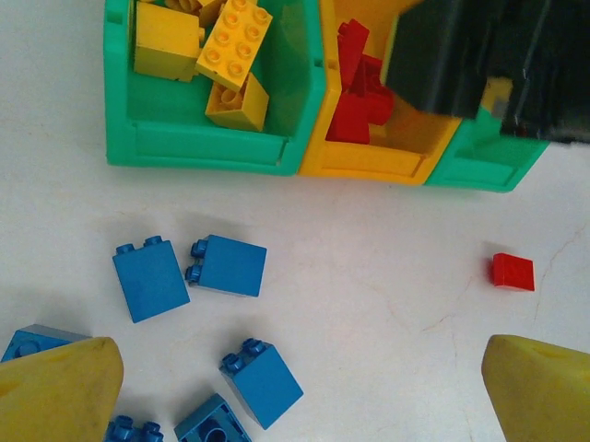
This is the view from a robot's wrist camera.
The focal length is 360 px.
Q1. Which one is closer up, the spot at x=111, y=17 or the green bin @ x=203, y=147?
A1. The spot at x=111, y=17 is nearer the lens.

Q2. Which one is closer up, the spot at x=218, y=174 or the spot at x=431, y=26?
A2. The spot at x=431, y=26 is nearer the lens.

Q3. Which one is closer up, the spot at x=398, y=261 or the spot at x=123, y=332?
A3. The spot at x=123, y=332 is nearer the lens.

